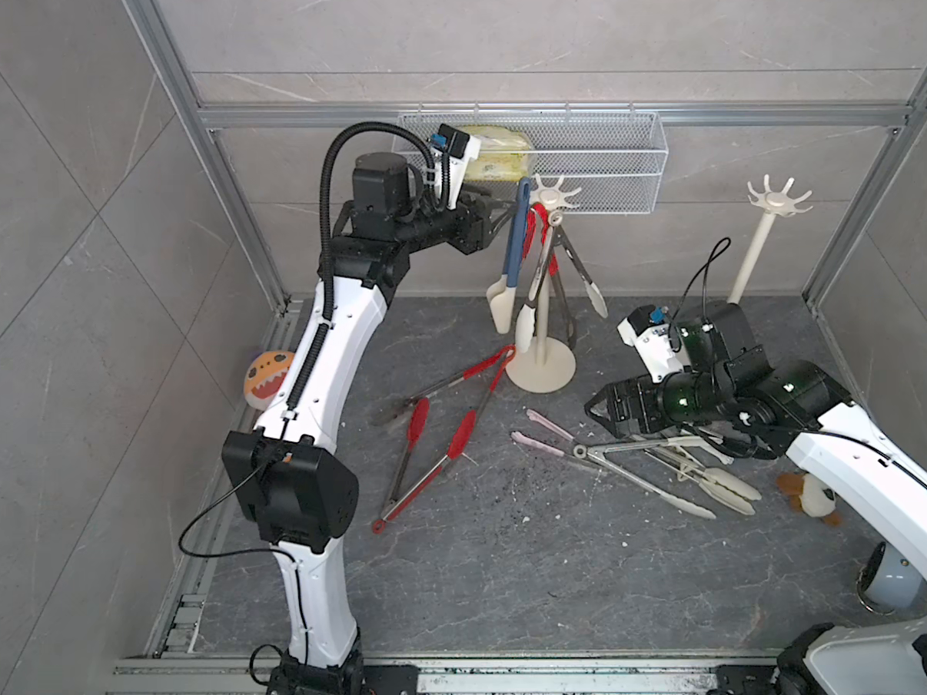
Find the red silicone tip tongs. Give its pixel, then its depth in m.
(463, 435), 0.947 m
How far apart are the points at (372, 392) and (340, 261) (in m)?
0.522
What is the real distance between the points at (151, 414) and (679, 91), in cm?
97.3
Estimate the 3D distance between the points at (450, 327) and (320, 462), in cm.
70.7
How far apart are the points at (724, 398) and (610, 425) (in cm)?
14.9
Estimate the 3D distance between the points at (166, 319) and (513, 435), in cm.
59.6
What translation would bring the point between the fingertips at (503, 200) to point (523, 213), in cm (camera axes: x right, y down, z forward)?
2.8, 1.3, 2.1
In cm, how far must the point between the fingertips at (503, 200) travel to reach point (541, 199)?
5.8
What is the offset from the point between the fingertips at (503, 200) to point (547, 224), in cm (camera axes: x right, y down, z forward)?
6.2, 3.2, 0.8
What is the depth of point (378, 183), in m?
0.593
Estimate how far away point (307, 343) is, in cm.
54.6
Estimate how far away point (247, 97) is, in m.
0.932
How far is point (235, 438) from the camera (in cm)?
49.9
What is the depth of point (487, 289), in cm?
92.5
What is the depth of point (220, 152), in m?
0.994
